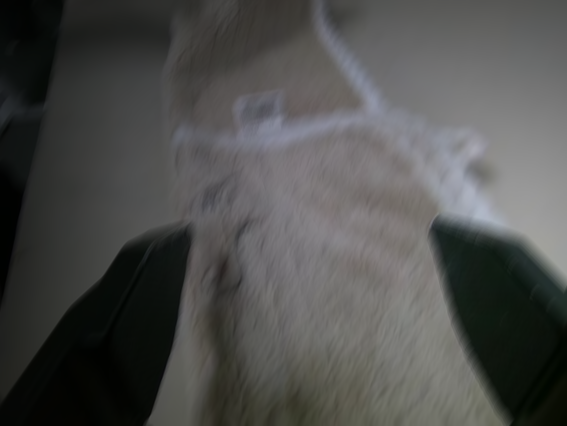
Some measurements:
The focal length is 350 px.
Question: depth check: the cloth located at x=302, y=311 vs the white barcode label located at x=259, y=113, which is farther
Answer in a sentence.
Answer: Between the white barcode label located at x=259, y=113 and the cloth located at x=302, y=311, the one that lies farther from the camera is the white barcode label.

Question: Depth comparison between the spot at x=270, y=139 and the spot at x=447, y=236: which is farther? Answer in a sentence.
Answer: Between the spot at x=270, y=139 and the spot at x=447, y=236, the greater distance from the camera belongs to the spot at x=270, y=139.

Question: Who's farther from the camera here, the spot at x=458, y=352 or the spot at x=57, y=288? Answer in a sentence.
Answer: Between the spot at x=458, y=352 and the spot at x=57, y=288, the one lying at greater depth is the spot at x=57, y=288.

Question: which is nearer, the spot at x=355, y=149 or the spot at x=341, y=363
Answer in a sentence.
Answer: In the comparison between the spot at x=355, y=149 and the spot at x=341, y=363, the closer to the camera is the spot at x=341, y=363.

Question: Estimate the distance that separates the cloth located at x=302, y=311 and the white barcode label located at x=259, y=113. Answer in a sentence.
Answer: A string stretched from the cloth located at x=302, y=311 to the white barcode label located at x=259, y=113 would measure 0.096 meters.

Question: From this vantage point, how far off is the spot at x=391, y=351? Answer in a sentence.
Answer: As far as I can tell, the spot at x=391, y=351 is 0.097 meters from the camera.

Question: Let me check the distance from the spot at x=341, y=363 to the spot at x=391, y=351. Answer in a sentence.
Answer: The distance of the spot at x=341, y=363 from the spot at x=391, y=351 is about 0.014 meters.

